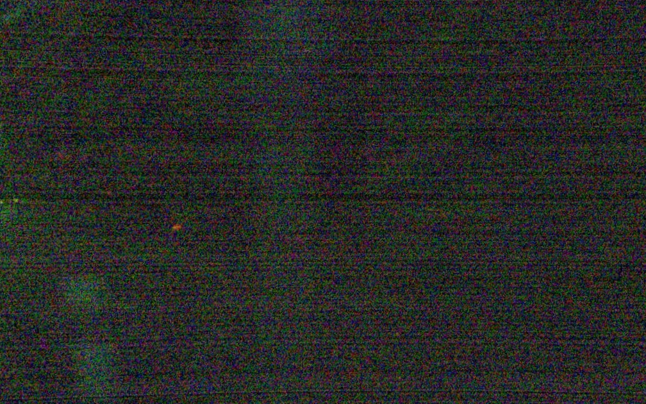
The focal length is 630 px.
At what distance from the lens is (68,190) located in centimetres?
1476

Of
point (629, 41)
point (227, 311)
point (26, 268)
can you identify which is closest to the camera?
point (629, 41)

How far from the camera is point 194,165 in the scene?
12220mm

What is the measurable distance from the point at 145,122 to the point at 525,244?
8019 millimetres

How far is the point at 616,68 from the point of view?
582 cm

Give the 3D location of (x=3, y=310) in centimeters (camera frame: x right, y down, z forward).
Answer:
(-464, 153, 1006)

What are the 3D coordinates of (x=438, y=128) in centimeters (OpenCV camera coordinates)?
(122, -74, 648)

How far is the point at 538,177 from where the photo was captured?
640cm

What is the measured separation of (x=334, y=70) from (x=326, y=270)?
2.77 m

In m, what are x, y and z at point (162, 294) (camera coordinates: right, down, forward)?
(-2.16, 1.22, 9.06)

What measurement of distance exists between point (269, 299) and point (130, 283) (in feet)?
9.66

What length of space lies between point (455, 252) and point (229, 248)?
458 centimetres

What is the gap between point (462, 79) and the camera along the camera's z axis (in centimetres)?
659

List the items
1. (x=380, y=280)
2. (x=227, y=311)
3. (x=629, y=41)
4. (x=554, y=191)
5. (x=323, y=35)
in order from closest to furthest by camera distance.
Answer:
(x=323, y=35)
(x=629, y=41)
(x=554, y=191)
(x=380, y=280)
(x=227, y=311)

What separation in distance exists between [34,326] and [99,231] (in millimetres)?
5897

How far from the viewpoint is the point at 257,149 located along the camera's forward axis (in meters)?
9.42

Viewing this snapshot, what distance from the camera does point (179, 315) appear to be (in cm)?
813

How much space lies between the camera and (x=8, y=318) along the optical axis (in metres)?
9.35

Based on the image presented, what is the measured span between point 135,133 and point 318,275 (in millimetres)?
4697

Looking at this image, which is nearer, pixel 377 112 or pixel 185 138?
pixel 377 112

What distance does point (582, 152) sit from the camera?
6278 mm

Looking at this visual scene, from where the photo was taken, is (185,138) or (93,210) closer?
(185,138)

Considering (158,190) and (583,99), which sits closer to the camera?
(583,99)
